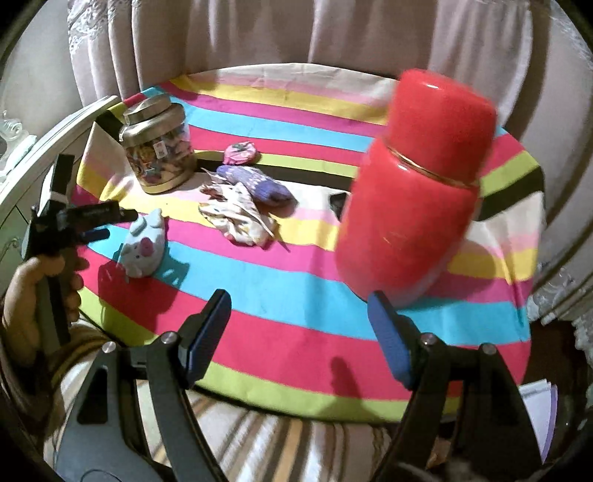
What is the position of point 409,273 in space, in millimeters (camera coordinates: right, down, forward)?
(98, 37, 186)

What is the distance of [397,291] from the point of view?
8.18 inches

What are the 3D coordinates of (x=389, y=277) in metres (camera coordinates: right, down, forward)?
(0.084, 0.042, 0.198)

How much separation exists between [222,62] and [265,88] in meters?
0.15

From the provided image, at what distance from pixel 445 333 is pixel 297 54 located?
2.062ft

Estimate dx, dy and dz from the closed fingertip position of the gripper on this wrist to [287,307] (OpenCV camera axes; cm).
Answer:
(-1.5, 4.8, 11.6)

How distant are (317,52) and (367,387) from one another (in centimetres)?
63.4

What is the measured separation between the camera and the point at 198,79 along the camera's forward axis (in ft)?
1.62

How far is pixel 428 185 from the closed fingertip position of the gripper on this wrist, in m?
0.11

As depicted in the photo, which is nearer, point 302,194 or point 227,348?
point 227,348

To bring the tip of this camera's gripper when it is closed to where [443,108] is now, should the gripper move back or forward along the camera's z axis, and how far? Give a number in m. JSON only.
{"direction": "back", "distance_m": 0.024}

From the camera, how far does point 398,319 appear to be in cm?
8.8

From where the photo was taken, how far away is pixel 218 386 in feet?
0.61

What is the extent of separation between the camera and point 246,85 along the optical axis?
50.2 cm

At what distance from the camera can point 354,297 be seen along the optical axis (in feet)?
0.83

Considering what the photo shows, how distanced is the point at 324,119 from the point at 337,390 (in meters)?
0.55

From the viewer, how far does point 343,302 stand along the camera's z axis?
0.25 metres

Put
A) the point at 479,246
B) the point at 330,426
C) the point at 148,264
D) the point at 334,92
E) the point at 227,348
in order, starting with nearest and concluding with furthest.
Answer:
the point at 330,426 < the point at 227,348 < the point at 148,264 < the point at 479,246 < the point at 334,92

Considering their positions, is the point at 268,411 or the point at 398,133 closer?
the point at 398,133

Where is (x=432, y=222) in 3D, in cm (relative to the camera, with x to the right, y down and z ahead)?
(9.7, -0.7, 14.8)

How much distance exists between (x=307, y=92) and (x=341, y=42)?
0.525 ft

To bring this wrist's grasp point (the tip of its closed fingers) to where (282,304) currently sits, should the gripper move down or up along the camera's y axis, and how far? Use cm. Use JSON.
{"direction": "down", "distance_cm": 4.5}

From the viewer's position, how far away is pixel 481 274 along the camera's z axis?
0.26 meters

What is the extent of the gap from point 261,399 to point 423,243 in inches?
8.22

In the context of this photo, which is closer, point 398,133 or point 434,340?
point 434,340

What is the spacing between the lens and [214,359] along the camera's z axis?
0.20 metres

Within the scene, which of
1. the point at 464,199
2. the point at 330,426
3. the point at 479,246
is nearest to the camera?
the point at 464,199
